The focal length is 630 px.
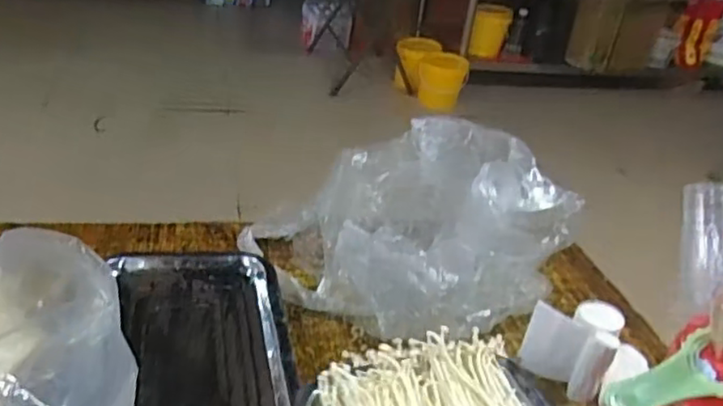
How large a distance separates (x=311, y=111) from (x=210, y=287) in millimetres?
2095

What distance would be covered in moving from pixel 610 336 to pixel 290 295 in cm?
29.2

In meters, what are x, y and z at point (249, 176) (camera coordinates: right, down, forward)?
(-0.433, -0.102, 2.370)

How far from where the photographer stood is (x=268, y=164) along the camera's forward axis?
95.43 inches

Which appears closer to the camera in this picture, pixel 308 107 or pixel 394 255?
pixel 394 255

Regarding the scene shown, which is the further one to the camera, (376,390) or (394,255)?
(394,255)

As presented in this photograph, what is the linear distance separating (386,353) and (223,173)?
1947 mm

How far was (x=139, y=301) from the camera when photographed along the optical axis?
0.59m

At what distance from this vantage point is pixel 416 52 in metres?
2.71

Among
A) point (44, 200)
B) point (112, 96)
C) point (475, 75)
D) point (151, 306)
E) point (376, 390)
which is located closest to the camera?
point (376, 390)

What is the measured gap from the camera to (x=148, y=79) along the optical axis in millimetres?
2668

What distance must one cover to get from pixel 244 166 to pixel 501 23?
1.23 metres

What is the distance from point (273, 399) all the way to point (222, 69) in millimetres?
2524

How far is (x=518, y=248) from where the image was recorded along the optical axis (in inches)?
26.19

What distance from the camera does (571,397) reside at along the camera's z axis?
0.61 meters

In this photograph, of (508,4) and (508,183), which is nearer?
(508,183)

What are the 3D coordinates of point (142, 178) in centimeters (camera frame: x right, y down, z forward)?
(-80.5, -9.0, 221.4)

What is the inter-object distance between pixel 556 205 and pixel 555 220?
15mm

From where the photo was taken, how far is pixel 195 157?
2379 mm

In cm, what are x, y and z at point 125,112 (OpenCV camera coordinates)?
(-97.0, -37.5, 245.5)

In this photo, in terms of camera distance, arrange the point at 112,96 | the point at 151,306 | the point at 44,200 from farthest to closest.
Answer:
the point at 112,96 > the point at 44,200 > the point at 151,306

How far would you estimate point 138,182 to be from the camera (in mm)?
2206

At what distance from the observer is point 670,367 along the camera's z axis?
47.1cm
